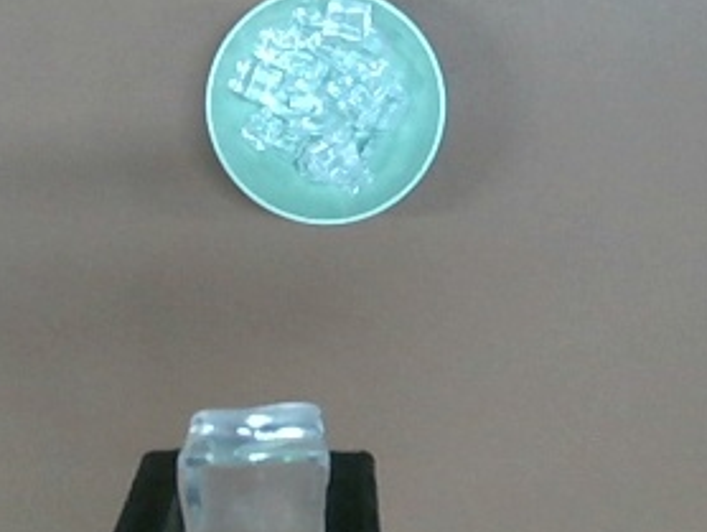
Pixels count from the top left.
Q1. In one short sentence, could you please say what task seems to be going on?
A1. The gripper seems to be positioned to work with the bowl of clear, ice-like pieces, perhaps to pick some up or add to them, though the exact task isn't clear.

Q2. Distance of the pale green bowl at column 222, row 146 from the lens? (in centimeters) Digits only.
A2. 55.7

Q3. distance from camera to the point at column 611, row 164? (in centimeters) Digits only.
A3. 59.7

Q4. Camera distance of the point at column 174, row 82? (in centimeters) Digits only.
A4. 59.6

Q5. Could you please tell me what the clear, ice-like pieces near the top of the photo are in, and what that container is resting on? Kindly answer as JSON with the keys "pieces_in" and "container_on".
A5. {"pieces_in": "pale green bowl", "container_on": "brownish-grey surface"}

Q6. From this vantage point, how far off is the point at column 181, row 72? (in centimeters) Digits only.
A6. 59.4

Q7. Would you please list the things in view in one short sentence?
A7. There is a pale green bowl of clear, ice-like pieces on a brownish-grey surface, and a gripper with a clear, rounded block-like tip and black parts beside it.

